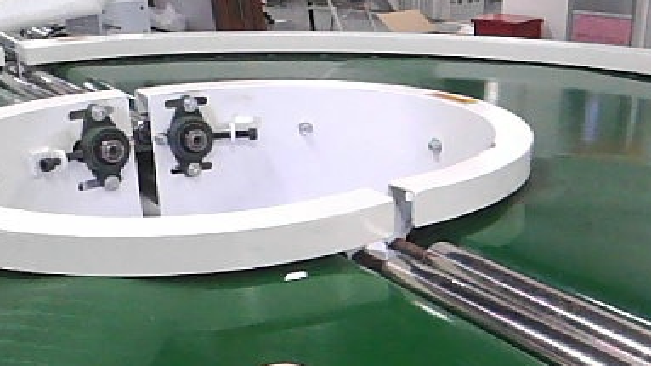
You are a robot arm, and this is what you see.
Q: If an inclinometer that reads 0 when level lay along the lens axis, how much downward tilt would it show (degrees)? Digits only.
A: 17
